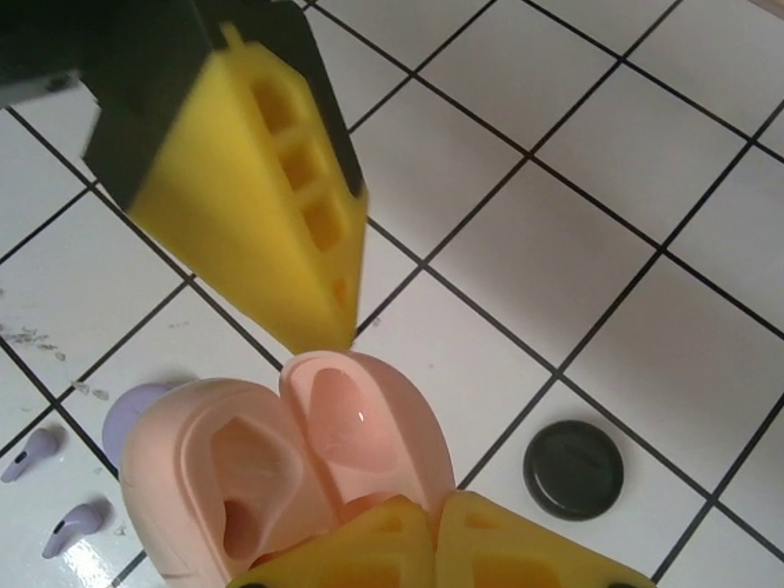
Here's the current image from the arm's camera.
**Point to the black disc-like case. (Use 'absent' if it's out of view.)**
x=576, y=471

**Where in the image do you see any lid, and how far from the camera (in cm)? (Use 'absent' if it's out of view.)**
x=354, y=424, 8.7 centimeters

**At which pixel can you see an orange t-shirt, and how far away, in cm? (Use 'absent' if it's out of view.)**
absent

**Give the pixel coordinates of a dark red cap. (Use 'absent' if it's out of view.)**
absent

